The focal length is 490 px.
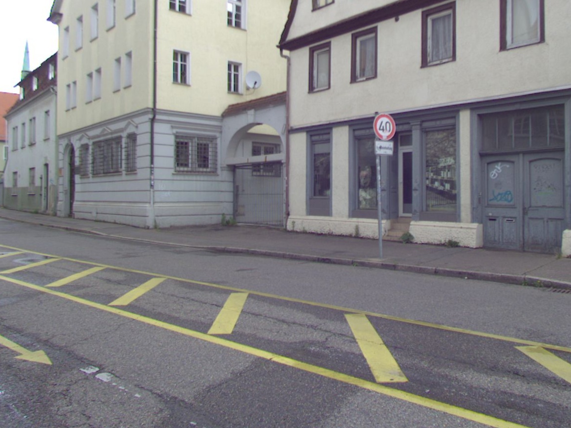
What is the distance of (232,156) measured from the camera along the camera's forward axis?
21.1 meters

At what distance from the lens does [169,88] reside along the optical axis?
765 inches

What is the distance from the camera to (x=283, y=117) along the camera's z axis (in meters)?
18.0

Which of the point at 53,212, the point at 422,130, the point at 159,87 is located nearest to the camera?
the point at 422,130

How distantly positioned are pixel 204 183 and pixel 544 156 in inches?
530

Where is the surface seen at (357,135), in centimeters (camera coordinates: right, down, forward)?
(226, -239, 1524)

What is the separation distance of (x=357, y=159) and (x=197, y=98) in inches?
322

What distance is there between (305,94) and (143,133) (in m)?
6.83

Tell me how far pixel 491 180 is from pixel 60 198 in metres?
23.5

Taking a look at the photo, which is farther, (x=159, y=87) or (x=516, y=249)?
(x=159, y=87)

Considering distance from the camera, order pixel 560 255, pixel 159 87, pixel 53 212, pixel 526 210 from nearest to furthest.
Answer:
pixel 560 255, pixel 526 210, pixel 159 87, pixel 53 212

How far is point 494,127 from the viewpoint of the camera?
12.9 m

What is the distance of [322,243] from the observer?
14.0 metres

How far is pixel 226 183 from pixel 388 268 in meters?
12.0

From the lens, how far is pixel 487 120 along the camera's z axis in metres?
12.6

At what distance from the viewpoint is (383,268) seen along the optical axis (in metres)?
10.3

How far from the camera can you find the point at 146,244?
50.2 feet

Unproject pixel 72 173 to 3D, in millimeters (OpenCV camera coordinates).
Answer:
(-11639, -2204, 27513)

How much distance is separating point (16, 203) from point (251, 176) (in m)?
22.9

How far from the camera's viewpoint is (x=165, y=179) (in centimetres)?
1970

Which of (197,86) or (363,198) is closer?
(363,198)

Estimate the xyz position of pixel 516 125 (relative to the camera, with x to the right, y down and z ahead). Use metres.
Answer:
(5.62, -2.09, 11.57)

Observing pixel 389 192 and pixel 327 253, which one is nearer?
pixel 327 253
